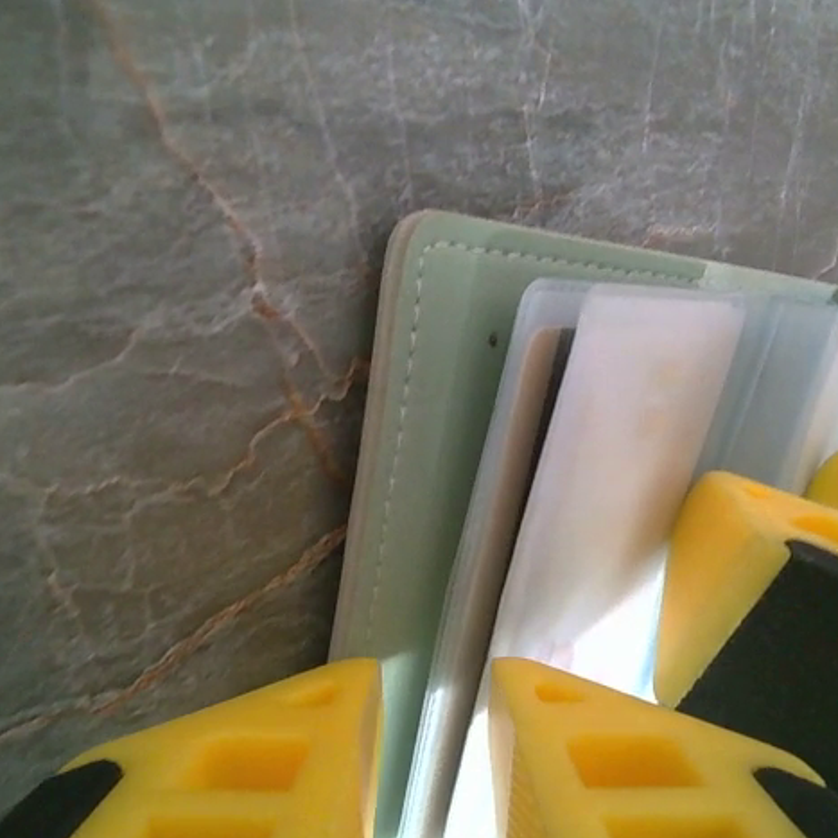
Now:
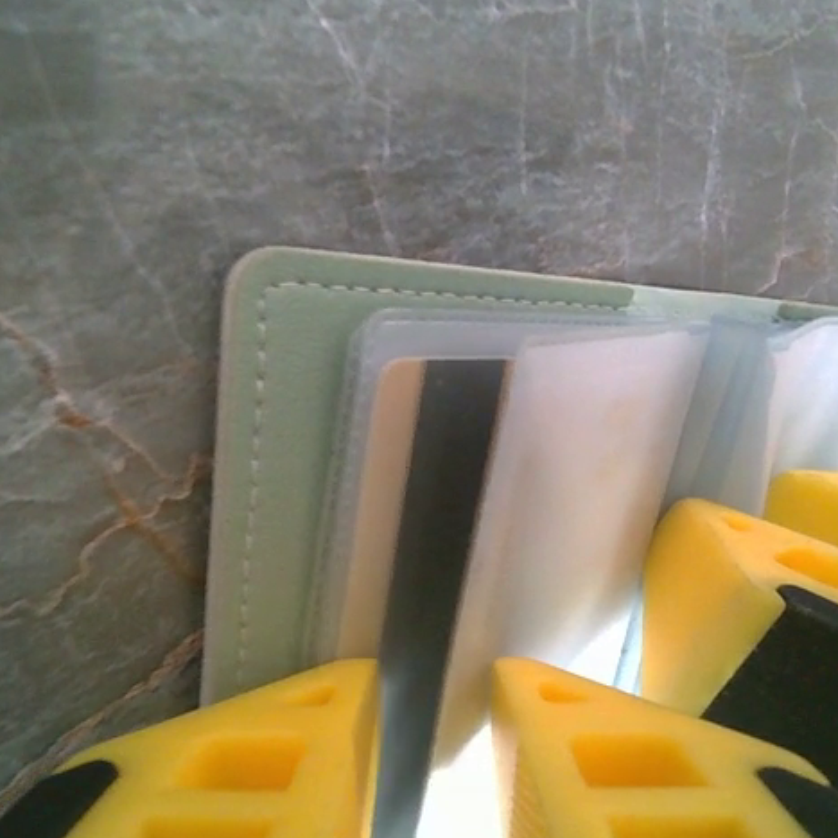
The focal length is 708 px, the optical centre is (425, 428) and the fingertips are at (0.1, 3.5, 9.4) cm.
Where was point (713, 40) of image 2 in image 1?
[809, 30]
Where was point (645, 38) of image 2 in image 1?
[755, 21]
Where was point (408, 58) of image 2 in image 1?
[569, 13]
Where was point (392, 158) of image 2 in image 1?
[545, 104]
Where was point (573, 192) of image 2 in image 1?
[682, 156]
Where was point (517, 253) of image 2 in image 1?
[632, 207]
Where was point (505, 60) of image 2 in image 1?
[644, 25]
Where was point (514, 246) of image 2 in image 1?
[630, 200]
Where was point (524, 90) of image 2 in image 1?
[656, 55]
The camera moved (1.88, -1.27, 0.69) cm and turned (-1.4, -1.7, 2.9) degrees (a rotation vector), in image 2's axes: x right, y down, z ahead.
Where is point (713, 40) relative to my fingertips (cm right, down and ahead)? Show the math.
Match in image 1: (809, 30)
Lens distortion: small
Corrected for the turn = (809, 30) rotated by (1.4, 1.7, -2.9) degrees = (821, -20)
Disparity in x = 821 - 713 = 108 px
Pixels from centre = 821 - 425 = 396 px
Depth = (focal length · move right - pixels from centre · move ahead) / disparity = (708 · 1.88 - 396 · 0.69) / 108 = (1331.04 - 273.24) / 108 = 1057.8 / 108 = 9.8 cm
Right of the camera = (x - centre x) · depth / focal length = (713 - 425) · 9.8 / 708 = 4.0 cm
Down from the camera = (y - centre y) · depth / focal length = (40 - 428) · 9.8 / 708 = -5.4 cm
Offset = (right, down, depth) - fingertips = (4.0, -5.4, 9.8) - (0.1, 3.5, 9.4) = (3.9, -8.9, 0.4) cm
Between the fingers? no
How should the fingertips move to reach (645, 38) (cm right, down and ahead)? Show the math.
Match in image 1: (755, 21)
Lens distortion: small
Corrected for the turn = (755, 21) rotated by (1.4, 1.7, -2.9) degrees = (764, -26)
Disparity in x = 764 - 645 = 119 px
Pixels from centre = 764 - 425 = 339 px
Depth = (focal length · move right - pixels from centre · move ahead) / disparity = (708 · 1.88 - 339 · 0.69) / 119 = (1331.04 - 233.91) / 119 = 1097.13 / 119 = 9.2 cm
Right of the camera = (x - centre x) · depth / focal length = (645 - 425) · 9.2 / 708 = 2.9 cm
Down from the camera = (y - centre y) · depth / focal length = (38 - 428) · 9.2 / 708 = -5.1 cm
Offset = (right, down, depth) - fingertips = (2.9, -5.1, 9.2) - (0.1, 3.5, 9.4) = (2.8, -8.6, -0.2) cm
Between the fingers? no
